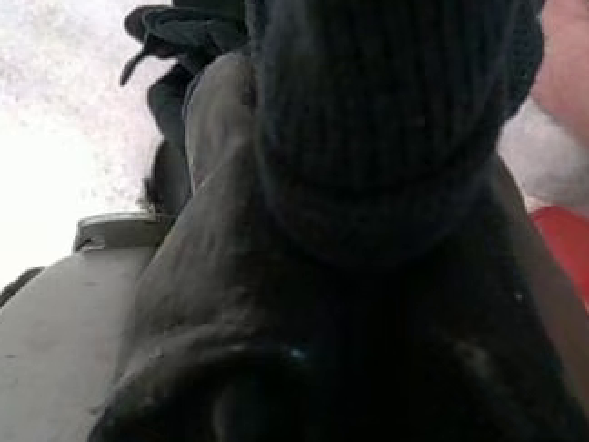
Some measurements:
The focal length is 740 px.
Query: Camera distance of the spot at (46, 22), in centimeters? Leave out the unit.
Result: 58.7
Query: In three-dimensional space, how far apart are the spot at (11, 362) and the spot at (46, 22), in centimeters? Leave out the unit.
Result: 49.4
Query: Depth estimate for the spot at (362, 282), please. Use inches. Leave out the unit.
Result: 2.4
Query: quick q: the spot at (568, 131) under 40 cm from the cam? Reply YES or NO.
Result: NO
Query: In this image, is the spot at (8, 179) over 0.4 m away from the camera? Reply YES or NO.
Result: YES
